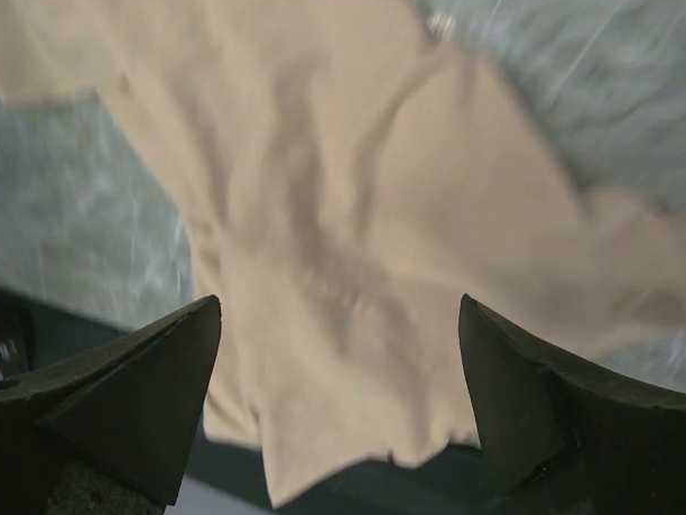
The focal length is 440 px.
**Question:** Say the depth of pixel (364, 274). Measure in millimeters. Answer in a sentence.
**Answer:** The distance from the camera to pixel (364, 274) is 247 mm.

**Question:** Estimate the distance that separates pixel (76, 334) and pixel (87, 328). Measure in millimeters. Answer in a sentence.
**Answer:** From pixel (76, 334) to pixel (87, 328) it is 18 mm.

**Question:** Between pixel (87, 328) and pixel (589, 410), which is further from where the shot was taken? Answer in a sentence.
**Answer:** Between pixel (87, 328) and pixel (589, 410), the one that lies farther from the camera is pixel (87, 328).

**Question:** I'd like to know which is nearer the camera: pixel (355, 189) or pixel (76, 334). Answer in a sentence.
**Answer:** Between pixel (76, 334) and pixel (355, 189), the nearer to the camera turns out to be pixel (355, 189).

